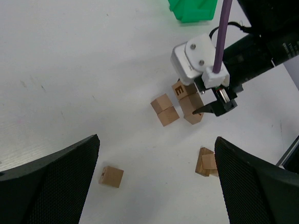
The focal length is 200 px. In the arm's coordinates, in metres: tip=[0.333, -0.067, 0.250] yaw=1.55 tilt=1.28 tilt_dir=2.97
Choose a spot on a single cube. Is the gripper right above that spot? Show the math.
Single cube: at (111, 176)
Going straight down, the gripper lands at: (98, 168)
Offset right in the image: about 0.019 m
Offset up in the image: about -0.015 m
Image right, in the arm's axes = (cos(yaw), sin(yaw)) = (cos(1.55), sin(1.55)) = (0.021, 1.000)
Image up, in the arm's axes = (-sin(yaw), cos(yaw)) = (-1.000, 0.021)
Move = offset right * image right + offset up * image up = 0.019 * (0.021, 1.000) + (-0.015) * (-1.000, 0.021) = (0.015, 0.019) m
New position = tip + move = (0.333, -0.067) + (0.015, 0.019) = (0.348, -0.048) m
Distance to move = sqrt(0.015^2 + 0.019^2) = 0.024 m
Lined up (within 0.02 m)? 0.024 >= 0.02, so no
